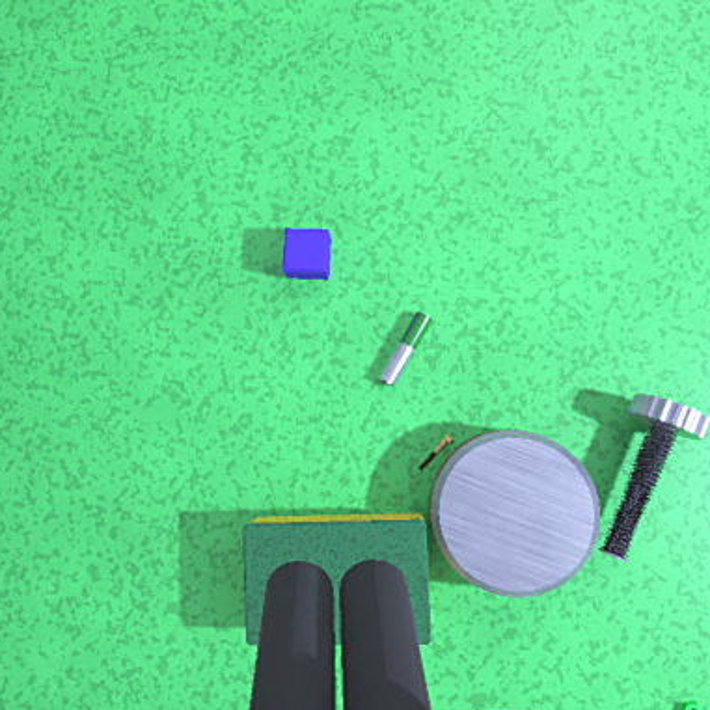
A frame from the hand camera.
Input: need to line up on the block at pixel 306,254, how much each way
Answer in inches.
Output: left: 0.5, then up: 1.1
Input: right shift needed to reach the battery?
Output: Yes.
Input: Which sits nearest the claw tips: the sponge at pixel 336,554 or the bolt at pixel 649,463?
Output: sponge
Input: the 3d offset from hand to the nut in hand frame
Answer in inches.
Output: right: 7.4, then down: 7.8, then forward: 8.2
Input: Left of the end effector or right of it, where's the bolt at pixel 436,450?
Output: right
